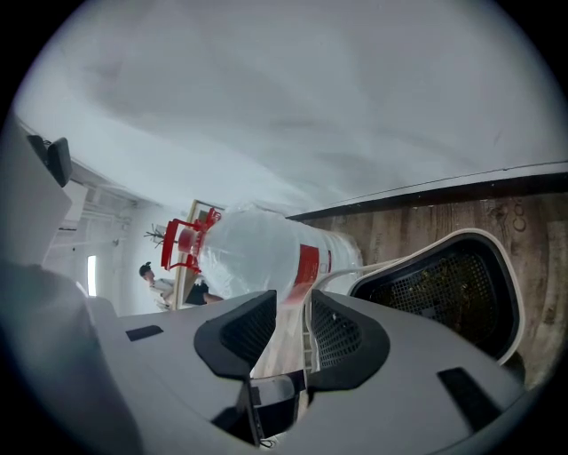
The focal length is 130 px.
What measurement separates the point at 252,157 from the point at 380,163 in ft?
0.900

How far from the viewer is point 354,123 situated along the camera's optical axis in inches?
5.85

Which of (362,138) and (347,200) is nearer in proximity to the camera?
(362,138)

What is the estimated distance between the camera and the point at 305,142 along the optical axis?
21.5 centimetres

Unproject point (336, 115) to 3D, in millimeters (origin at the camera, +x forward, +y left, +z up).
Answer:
(146, -65, 147)

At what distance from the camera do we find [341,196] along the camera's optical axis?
38.6 centimetres

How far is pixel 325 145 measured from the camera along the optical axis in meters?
0.209

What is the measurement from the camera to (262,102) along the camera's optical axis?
5.86 inches

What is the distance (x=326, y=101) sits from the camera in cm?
12.9

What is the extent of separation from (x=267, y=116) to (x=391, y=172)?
246mm

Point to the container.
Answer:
(444, 293)

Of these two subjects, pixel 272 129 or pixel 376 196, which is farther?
pixel 376 196

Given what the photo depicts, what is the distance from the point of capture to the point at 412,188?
228mm

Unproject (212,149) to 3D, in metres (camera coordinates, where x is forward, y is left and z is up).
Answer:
(0.288, 0.192, 0.191)

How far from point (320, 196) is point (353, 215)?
0.146 metres

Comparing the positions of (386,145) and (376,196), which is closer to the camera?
(386,145)

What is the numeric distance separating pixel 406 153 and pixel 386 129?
0.060m

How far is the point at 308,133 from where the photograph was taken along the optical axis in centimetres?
19.3
